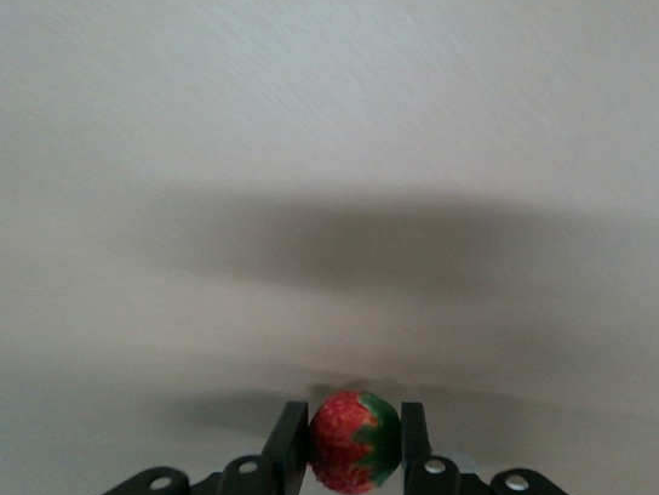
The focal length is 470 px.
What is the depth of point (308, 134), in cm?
15.1
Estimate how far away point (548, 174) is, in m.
0.16
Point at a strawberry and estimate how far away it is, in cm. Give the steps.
Location: (355, 426)
Opposite edges: (355, 392), (355, 494)
Span in the image = 494 - 392 = 102 px
Physical span ≈ 3.1 cm
Depth = focal length · physical span / span in the image = 470 · 3.1 / 102 = 14.3 cm
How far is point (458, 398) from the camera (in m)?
0.17
